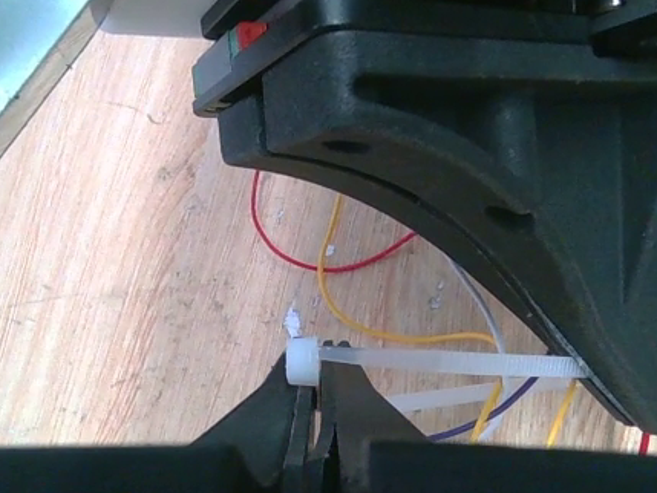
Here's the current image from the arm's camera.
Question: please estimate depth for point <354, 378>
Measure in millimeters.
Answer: About 110 mm

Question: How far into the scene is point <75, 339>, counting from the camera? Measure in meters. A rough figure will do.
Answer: About 0.32 m

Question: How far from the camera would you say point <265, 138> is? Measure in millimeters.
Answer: About 100 mm

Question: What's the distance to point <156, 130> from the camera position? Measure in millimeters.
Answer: About 349 mm

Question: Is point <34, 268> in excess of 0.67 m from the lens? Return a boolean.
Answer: False

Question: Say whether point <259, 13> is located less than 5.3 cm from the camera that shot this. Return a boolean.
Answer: False

